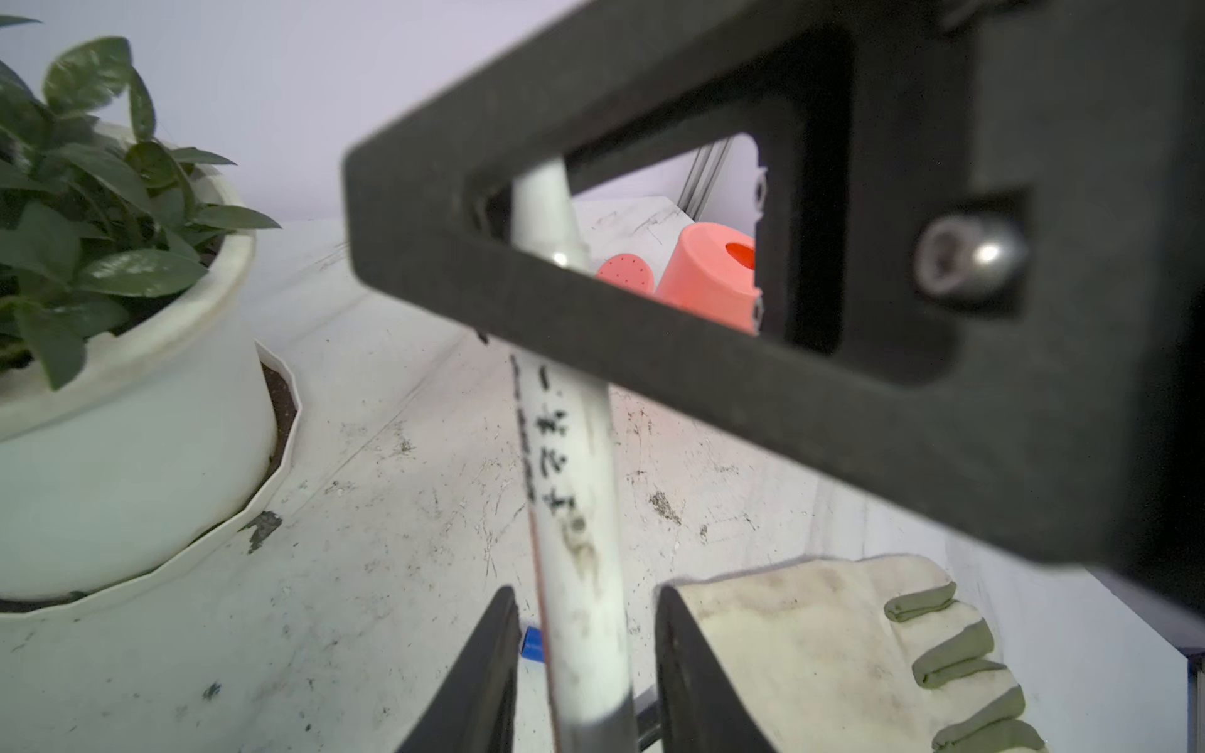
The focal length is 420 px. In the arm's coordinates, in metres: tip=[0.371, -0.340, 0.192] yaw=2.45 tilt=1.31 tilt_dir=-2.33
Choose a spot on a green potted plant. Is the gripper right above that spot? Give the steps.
Green potted plant: pixel (135, 406)
Going straight down, the gripper lands: below the image
Error right in the image ~ -0.149 m
Error up in the image ~ 0.067 m
Image right, in the arm's axes = (cos(yaw), sin(yaw)) = (cos(2.45), sin(2.45)) = (-0.770, 0.638)
Image up, in the arm's axes = (-sin(yaw), cos(yaw)) = (-0.638, -0.770)
Move = error right * image right + error up * image up = -0.149 * (-0.770, 0.638) + 0.067 * (-0.638, -0.770) = (0.072, -0.147) m
Target = tip + move = (0.371, -0.340) + (0.072, -0.147) = (0.443, -0.487) m
Length of the move = sqrt(0.072**2 + (-0.147)**2) = 0.164 m
Lined up (within 0.02 m)? 0.164 >= 0.02, so no
